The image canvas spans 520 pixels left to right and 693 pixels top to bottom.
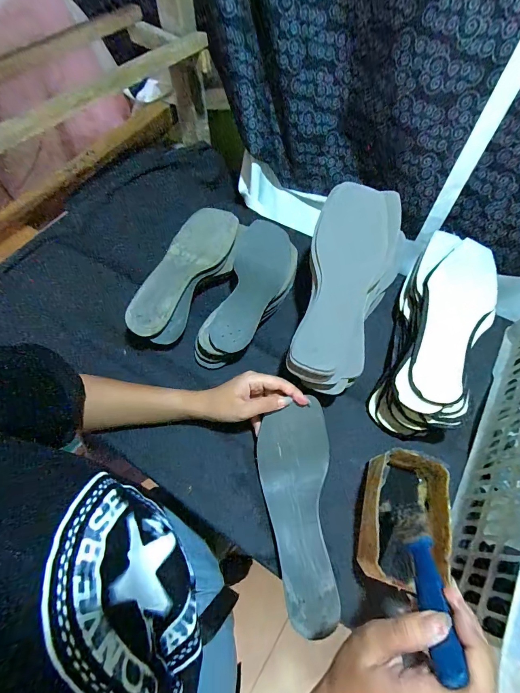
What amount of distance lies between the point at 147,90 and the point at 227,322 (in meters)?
0.63

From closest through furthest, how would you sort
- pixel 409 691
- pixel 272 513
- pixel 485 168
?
pixel 409 691
pixel 272 513
pixel 485 168

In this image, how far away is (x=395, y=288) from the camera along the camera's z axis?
1.681 feet

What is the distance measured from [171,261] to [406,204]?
434 mm

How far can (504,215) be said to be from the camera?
1.724 ft

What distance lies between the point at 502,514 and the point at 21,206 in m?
0.82

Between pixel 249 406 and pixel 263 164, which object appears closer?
pixel 249 406

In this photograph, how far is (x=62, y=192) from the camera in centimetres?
60.2

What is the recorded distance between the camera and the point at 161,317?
445 millimetres

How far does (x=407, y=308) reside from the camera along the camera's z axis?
0.46 meters

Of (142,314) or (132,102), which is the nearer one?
(142,314)

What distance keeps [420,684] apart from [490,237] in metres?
0.62

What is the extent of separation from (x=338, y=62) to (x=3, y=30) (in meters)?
0.70

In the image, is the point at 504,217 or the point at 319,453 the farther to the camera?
the point at 504,217

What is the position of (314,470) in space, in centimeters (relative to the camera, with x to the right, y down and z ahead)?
(6.3, 14.8, 37.7)

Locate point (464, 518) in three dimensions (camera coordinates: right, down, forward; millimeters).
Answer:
(222, 188, 349)

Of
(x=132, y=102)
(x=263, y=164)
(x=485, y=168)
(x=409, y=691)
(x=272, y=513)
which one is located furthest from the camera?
(x=132, y=102)

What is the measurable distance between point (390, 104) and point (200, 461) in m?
0.61

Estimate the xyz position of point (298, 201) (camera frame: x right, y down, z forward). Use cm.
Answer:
(8.3, -31.5, 70.6)

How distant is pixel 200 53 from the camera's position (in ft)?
1.88

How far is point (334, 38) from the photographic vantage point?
1.719 ft

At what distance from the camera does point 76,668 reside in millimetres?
169

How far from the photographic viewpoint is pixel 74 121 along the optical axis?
0.86 metres
